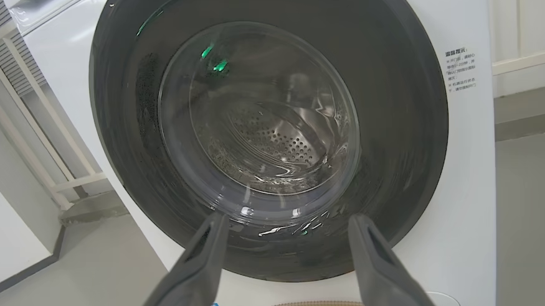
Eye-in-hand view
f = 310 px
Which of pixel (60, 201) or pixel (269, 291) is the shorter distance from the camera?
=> pixel (269, 291)
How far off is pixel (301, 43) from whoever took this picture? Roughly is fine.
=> 347mm
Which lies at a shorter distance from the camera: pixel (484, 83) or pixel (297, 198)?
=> pixel (484, 83)
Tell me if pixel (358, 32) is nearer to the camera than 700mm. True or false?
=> true
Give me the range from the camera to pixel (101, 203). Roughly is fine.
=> 1640mm
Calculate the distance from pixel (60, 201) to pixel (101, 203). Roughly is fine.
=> 303mm
